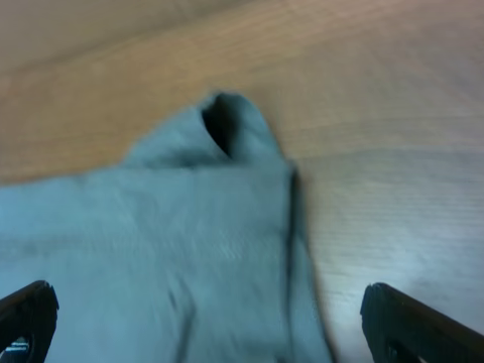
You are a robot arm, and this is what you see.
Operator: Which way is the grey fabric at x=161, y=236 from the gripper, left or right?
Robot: That's left.
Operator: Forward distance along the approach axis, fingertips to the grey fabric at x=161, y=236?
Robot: Estimated 11.6 cm.
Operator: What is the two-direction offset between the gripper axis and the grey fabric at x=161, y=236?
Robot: It's 3.3 cm left and 5.7 cm down in the gripper's frame.
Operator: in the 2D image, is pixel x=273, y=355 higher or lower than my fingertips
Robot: Pixel x=273, y=355 is lower in the 2D image.
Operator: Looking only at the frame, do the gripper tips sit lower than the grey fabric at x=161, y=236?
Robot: Yes.
